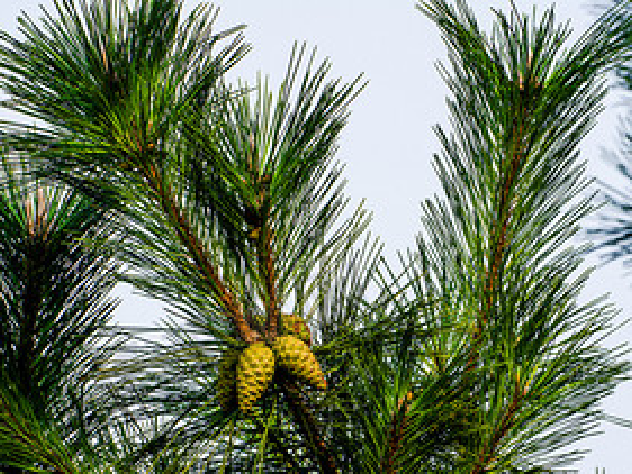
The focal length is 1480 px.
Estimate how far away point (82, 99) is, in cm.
163.1
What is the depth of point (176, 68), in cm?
167.9
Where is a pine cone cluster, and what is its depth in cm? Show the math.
Location: (264, 365)
Endpoints: (217, 392), (309, 344)
Size in the image = √((309 - 217)² + (392 - 344)²) = 104 px
Real size ≈ 10.9 cm
Distance = focal length × real size / size in the image = 1480 × 10.9 / 104 = 155.1 cm
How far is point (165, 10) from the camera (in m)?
1.66
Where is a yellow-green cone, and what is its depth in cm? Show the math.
Location: (253, 374)
Endpoints: (244, 409), (262, 342)
Size in the image = √((262 - 244)² + (409 - 342)²) = 69 px
Real size ≈ 7.2 cm
Distance = focal length × real size / size in the image = 1480 × 7.2 / 69 = 154.4 cm
